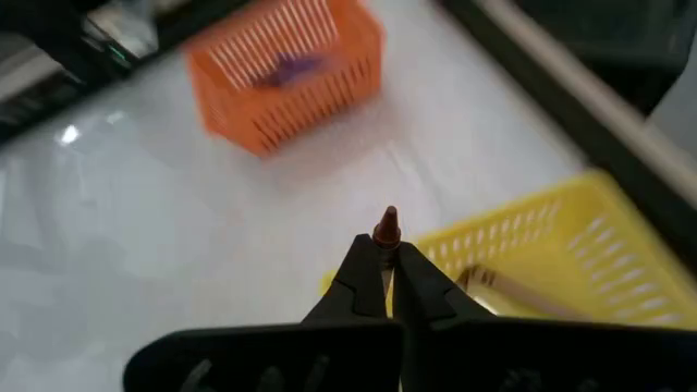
Prompt: Measure how much further back point column 51, row 199 is relative to point column 442, row 150. (in centimetres)
Response: 11.2 cm

Prompt: Does point column 643, row 279 lie beyond 32 cm of the camera? Reply YES or NO.
Response: NO

Prompt: What's the depth to the yellow basket at column 566, row 261? (in centimetres)
Response: 21.8 cm

Prompt: Estimate depth: the tan crayon at column 523, row 288. (in centimetres)
Response: 21.7 cm

Prompt: depth from camera for point column 352, row 294
(in centimetres)
Response: 6.9 cm

Prompt: Give me the depth of point column 205, row 188. (in centimetres)
Response: 35.0 cm

